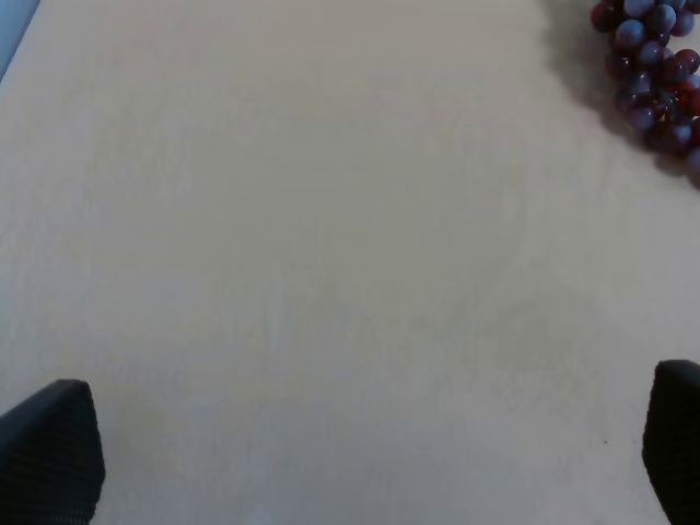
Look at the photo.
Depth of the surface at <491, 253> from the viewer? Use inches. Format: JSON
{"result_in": 16.2}
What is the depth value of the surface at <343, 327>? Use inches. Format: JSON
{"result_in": 15.1}
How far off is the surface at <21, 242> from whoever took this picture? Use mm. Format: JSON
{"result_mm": 399}
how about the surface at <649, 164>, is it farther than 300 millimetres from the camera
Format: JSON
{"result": true}
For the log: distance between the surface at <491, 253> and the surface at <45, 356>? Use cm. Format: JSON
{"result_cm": 26.3}
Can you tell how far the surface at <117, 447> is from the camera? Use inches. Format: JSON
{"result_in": 13.6}
